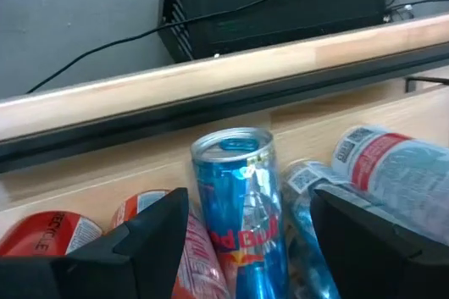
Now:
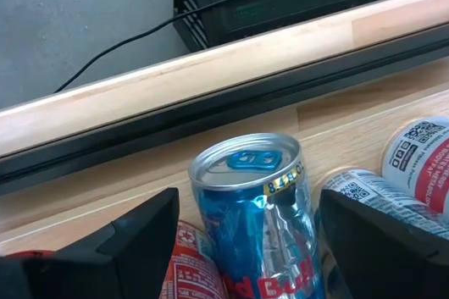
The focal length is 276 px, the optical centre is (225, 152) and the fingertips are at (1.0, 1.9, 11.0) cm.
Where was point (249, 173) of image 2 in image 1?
[236, 152]
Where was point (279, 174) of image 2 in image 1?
[258, 153]
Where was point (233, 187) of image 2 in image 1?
[225, 160]
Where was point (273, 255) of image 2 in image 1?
[251, 212]
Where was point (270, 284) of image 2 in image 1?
[247, 235]
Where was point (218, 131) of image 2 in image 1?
[208, 125]
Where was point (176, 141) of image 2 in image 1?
[174, 131]
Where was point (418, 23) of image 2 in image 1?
[364, 54]
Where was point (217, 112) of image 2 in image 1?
[208, 110]
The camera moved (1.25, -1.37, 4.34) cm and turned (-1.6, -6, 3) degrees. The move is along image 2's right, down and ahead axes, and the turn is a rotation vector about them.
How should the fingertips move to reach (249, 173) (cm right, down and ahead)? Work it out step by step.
Same point in image 1: (236, 152)
Lens distortion: small
Corrected for the turn = (236, 152) rotated by (1.6, 6, -3) degrees = (265, 143)
Disparity in y = 143 - 173 = -30 px
Pixels from centre = 143 - 152 = -9 px
Depth = (focal length * move down - pixels from centre * move ahead) / disparity = (276 * (-1.37) - (-9) * 4.34) / (-30) = (-378.12 - (-39.06)) / (-30) = -339.06 / (-30) = 11.3 cm
Right of the camera = (x - centre x) * depth / focal length = (249 - 225) * 11.3 / 276 = 1.0 cm
Down from the camera = (y - centre y) * depth / focal length = (173 - 152) * 11.3 / 276 = 0.9 cm
From the fingertips = (right, down, depth) - fingertips = (1.0, 0.9, 11.3) - (1.0, 1.9, 11.0) = (0.0, -1.0, 0.3) cm
Between the fingers? maybe
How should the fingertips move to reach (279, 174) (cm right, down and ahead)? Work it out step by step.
Same point in image 1: (258, 153)
Lens distortion: small
Corrected for the turn = (258, 153) rotated by (1.6, 6, -3) degrees = (288, 143)
Disparity in y = 143 - 174 = -31 px
Pixels from centre = 143 - 152 = -9 px
Depth = (focal length * move down - pixels from centre * move ahead) / disparity = (276 * (-1.37) - (-9) * 4.34) / (-31) = (-378.12 - (-39.06)) / (-31) = -339.06 / (-31) = 10.9 cm
Right of the camera = (x - centre x) * depth / focal length = (279 - 225) * 10.9 / 276 = 2.1 cm
Down from the camera = (y - centre y) * depth / focal length = (174 - 152) * 10.9 / 276 = 0.9 cm
From the fingertips = (right, down, depth) - fingertips = (2.1, 0.9, 10.9) - (1.0, 1.9, 11.0) = (1.1, -1.0, -0.1) cm
Between the fingers? yes
